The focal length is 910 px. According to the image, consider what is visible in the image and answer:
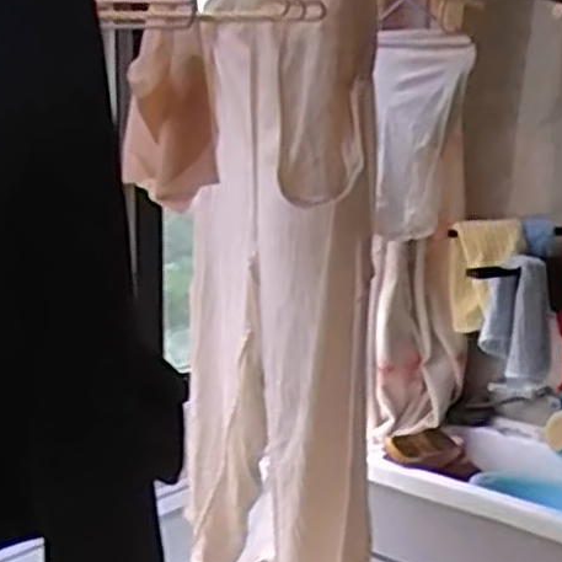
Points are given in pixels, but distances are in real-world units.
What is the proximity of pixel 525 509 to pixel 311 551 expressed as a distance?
81.3cm

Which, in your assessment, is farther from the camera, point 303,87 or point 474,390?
point 474,390

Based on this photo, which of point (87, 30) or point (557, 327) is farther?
point (557, 327)

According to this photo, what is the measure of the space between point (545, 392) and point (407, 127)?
39.86 inches

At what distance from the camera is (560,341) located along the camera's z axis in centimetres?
214.9

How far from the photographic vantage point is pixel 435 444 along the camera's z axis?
2.14m

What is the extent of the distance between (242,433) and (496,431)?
1.13 m

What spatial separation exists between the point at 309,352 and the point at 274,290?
0.12 metres

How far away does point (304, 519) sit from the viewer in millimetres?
1102

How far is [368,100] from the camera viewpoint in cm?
102.3

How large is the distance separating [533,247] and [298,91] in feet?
4.07

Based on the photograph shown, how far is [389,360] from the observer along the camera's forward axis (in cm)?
232.9

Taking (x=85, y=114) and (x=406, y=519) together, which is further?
(x=406, y=519)

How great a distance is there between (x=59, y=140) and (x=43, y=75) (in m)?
0.13

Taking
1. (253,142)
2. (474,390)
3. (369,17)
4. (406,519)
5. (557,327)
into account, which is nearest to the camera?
(369,17)

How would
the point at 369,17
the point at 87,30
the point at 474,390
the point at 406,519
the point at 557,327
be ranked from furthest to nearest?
the point at 474,390
the point at 557,327
the point at 406,519
the point at 369,17
the point at 87,30

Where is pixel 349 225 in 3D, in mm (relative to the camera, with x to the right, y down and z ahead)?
(78, -63, 1033)

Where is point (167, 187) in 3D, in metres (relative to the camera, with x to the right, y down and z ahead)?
(-0.134, -0.111, 1.093)

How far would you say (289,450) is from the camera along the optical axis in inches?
46.13

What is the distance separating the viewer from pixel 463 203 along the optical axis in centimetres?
239.0

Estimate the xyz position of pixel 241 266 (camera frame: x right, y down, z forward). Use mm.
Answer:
(-57, -21, 1317)

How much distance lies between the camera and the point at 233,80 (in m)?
1.32

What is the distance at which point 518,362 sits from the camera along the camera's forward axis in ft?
6.87
